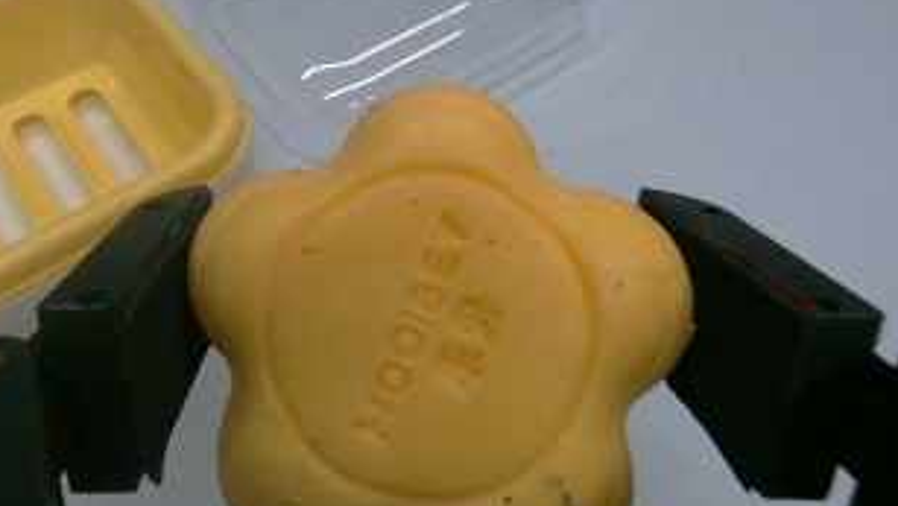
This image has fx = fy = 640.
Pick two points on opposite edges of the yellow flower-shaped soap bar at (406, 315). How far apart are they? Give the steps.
Physical size ≈ 5.7 cm
Edge pixels: (200, 315), (688, 315)
Apparent size = 688 − 200 = 488 px
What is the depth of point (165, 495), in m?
0.14
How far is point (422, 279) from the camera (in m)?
0.07
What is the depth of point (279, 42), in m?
0.22
